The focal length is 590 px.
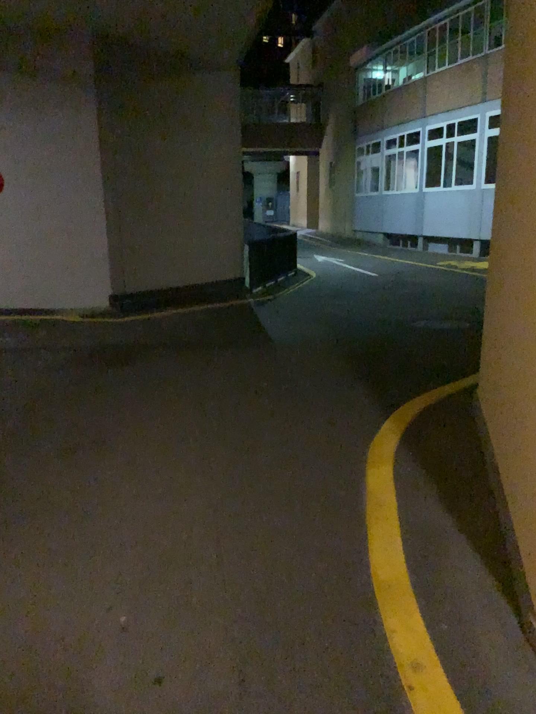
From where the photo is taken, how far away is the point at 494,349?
3566mm

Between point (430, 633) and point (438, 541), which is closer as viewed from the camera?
point (430, 633)

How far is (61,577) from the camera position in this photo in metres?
2.43

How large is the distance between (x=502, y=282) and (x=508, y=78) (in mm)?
1099

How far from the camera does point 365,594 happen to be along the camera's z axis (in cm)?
232

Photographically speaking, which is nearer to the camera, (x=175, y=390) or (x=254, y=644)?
(x=254, y=644)

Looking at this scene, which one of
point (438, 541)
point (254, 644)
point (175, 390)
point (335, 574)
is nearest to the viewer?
point (254, 644)

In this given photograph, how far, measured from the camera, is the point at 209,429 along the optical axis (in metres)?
4.05

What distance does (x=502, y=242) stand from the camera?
3.47 meters

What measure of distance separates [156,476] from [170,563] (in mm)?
858

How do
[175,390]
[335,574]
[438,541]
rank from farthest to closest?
[175,390]
[438,541]
[335,574]

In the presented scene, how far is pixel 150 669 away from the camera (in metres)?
1.96

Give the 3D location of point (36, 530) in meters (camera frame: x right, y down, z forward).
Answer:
(-1.09, 0.85, 2.79)

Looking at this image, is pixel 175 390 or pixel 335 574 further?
pixel 175 390

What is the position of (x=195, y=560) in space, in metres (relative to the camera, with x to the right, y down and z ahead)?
(-0.31, 0.91, 2.55)

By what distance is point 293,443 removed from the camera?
3803mm

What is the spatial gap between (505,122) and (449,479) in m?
1.99

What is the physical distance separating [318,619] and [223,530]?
2.42 ft

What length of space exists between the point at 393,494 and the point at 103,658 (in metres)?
1.66

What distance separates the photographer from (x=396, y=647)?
2.04m

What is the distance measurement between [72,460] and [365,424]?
6.37 ft

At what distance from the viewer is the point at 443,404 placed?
14.7 feet

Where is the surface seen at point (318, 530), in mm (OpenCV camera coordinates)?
(242, 852, 2787)
